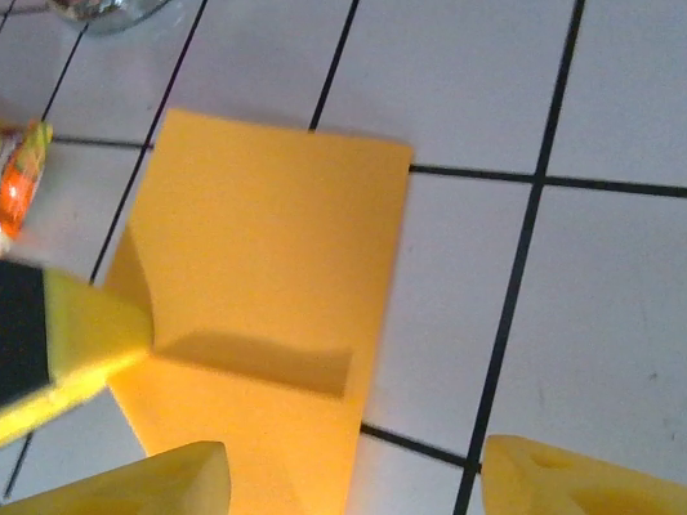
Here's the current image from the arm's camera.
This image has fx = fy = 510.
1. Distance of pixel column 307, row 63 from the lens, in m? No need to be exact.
around 0.24 metres
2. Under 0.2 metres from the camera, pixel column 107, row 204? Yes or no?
no
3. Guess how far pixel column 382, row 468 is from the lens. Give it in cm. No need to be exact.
around 17 centimetres
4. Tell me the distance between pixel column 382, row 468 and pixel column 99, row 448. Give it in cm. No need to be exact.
around 13 centimetres
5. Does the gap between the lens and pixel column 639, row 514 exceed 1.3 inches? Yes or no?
yes
